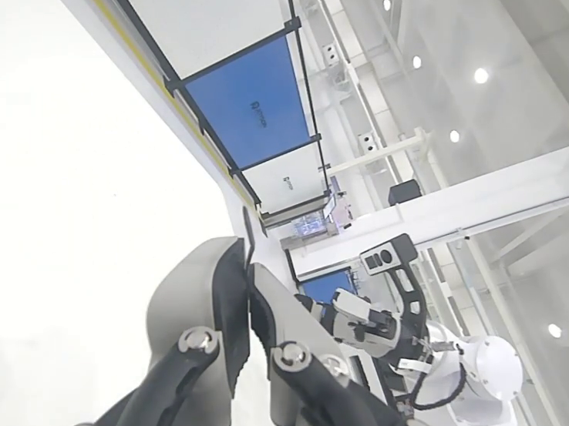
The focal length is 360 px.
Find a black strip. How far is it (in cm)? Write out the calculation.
Pixel: (292, 24)
Edges: (185, 85), (299, 21)
Span in pixels = √((299 − 185)² + (85 − 21)²) = 131 px
Physical span ≈ 79.0 cm
Depth = focal length × physical span ÷ span in pixels = 360 × 79.0 ÷ 131 = 217.1 cm
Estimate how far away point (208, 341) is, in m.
0.093
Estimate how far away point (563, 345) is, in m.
3.758
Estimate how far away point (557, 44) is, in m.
2.858
